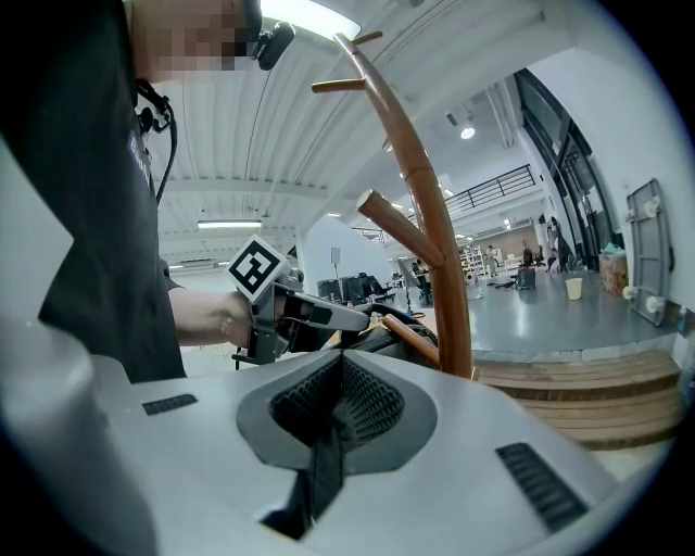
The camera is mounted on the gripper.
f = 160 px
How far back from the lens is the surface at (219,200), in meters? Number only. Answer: 2.24
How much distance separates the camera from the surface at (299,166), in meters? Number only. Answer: 2.05
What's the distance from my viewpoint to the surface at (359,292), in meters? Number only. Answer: 4.69
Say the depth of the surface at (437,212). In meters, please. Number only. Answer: 0.14
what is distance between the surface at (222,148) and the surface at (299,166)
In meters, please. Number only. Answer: 1.05
